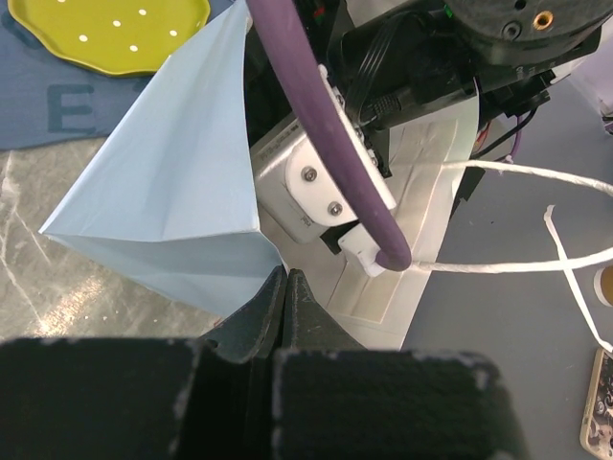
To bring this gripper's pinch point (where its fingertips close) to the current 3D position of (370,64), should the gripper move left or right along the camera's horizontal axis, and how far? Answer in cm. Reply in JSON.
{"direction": "right", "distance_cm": 3.7}

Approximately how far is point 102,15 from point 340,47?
341 millimetres

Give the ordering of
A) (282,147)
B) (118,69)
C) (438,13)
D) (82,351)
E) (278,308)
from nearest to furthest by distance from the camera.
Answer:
(82,351) → (278,308) → (282,147) → (438,13) → (118,69)

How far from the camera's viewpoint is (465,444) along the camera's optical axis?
2.9cm

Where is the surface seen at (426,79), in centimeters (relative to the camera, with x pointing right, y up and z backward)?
(5.8, 7.3, -17.8)

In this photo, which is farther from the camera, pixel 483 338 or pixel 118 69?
pixel 483 338

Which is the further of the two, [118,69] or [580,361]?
[580,361]

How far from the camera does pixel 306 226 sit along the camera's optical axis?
0.490ft

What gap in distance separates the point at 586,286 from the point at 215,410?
0.701 metres

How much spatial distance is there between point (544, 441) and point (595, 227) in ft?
1.147

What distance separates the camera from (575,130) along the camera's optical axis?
0.649 meters

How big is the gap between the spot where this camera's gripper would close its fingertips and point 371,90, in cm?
10.3

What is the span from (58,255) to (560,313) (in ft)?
2.113

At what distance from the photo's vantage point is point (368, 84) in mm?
180

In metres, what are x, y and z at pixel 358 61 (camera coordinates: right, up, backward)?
(0.027, 0.085, -0.185)

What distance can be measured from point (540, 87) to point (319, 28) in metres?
0.348

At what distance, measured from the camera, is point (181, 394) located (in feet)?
0.108

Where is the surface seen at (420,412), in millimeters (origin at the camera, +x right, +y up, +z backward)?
(9, -15, -30)

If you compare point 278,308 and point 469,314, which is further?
point 469,314

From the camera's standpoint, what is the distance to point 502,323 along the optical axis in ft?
1.650

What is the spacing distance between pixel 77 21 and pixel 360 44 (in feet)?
1.157

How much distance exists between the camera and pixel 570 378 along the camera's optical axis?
0.527 m

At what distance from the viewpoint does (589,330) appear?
0.559 m

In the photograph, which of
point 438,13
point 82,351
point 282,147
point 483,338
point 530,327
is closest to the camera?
point 82,351

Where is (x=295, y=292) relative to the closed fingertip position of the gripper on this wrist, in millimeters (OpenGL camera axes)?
(3, 0, 36)

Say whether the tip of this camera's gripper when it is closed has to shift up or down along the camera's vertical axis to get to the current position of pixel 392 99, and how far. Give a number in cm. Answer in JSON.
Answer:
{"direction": "up", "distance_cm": 8.4}

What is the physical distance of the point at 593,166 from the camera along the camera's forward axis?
0.646 meters
